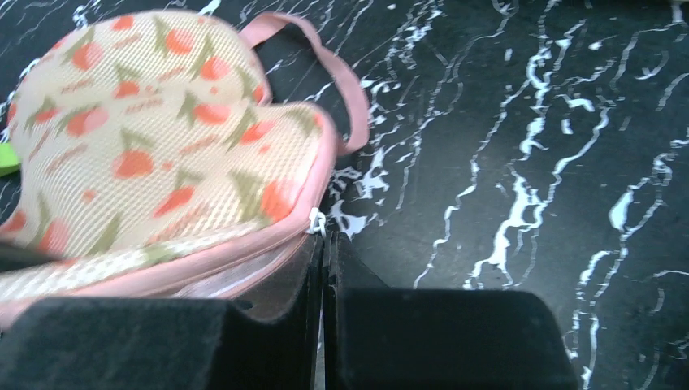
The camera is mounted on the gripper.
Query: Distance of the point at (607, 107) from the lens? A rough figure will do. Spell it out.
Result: twenty-four centimetres
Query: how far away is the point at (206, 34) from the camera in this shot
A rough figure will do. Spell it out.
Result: twenty-six centimetres
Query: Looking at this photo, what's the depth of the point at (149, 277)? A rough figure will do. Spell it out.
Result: thirteen centimetres
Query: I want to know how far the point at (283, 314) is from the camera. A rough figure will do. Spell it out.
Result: six centimetres
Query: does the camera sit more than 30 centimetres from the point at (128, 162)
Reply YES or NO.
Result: NO
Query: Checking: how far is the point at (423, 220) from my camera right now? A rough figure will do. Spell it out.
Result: twenty-four centimetres
